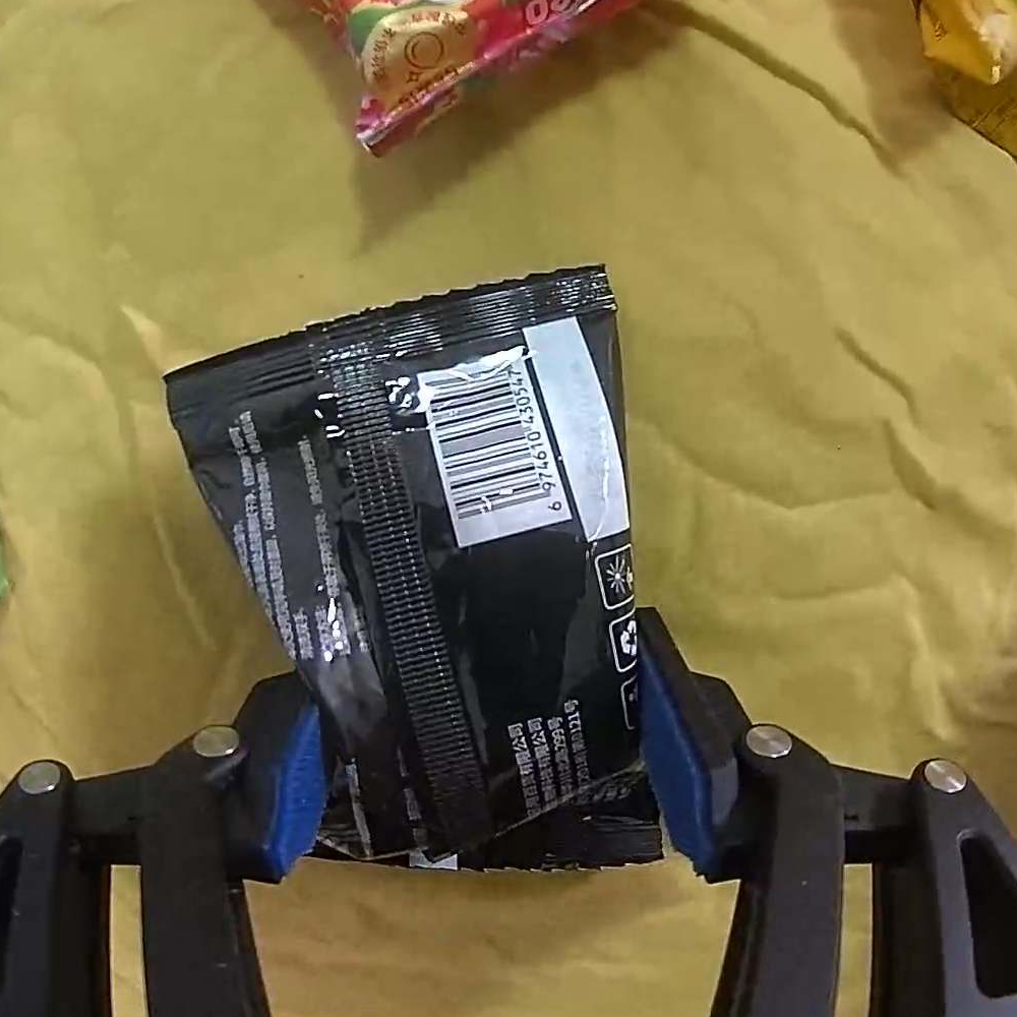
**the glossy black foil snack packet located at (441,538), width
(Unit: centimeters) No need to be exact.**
5 cm

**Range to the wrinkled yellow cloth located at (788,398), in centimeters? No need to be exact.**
11 cm

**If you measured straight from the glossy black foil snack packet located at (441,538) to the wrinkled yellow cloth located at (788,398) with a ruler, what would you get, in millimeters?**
75 mm

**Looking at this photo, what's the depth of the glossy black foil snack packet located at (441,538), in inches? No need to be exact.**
3 in

